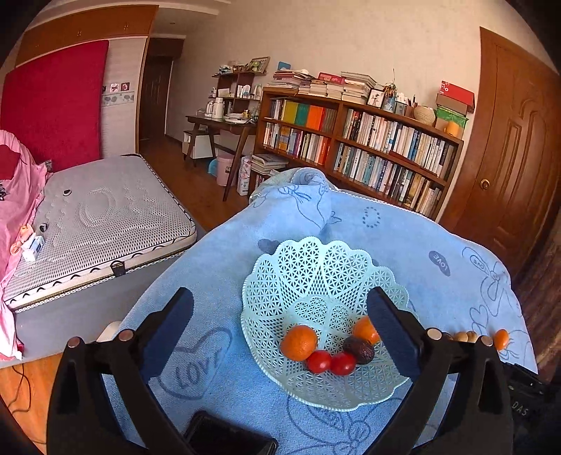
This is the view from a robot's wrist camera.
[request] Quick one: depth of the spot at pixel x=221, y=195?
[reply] around 214.8cm
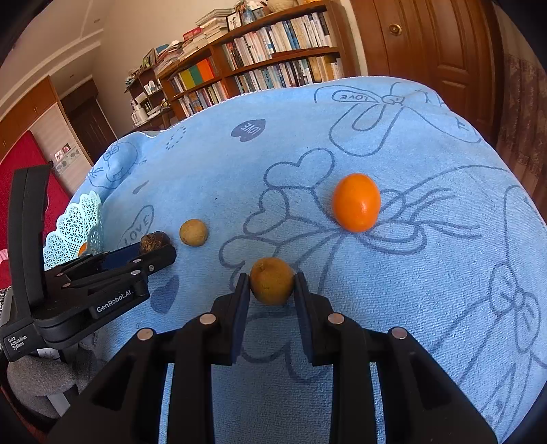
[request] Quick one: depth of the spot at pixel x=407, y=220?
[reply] around 13.6cm
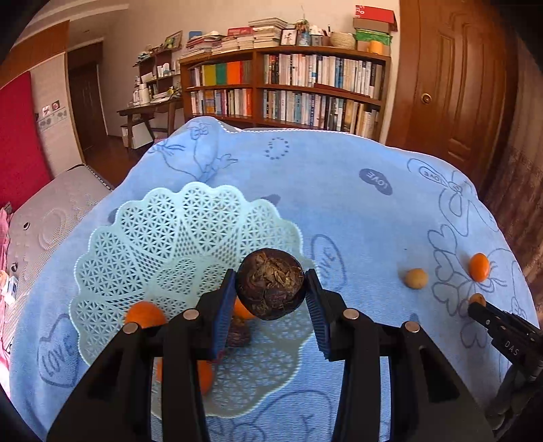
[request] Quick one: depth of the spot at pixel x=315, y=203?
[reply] around 29.3cm
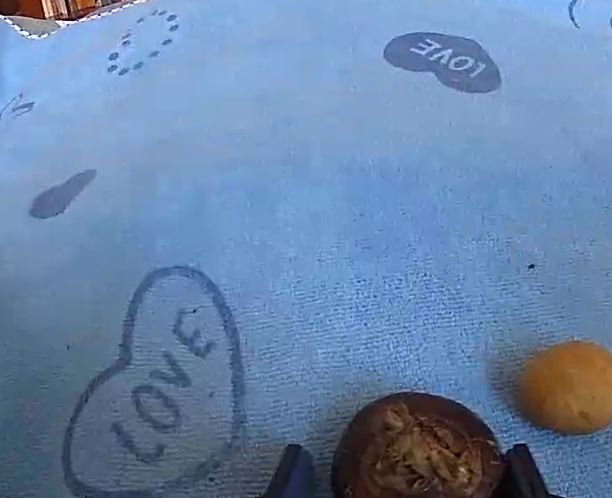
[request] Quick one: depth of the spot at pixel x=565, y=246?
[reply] around 16.4cm
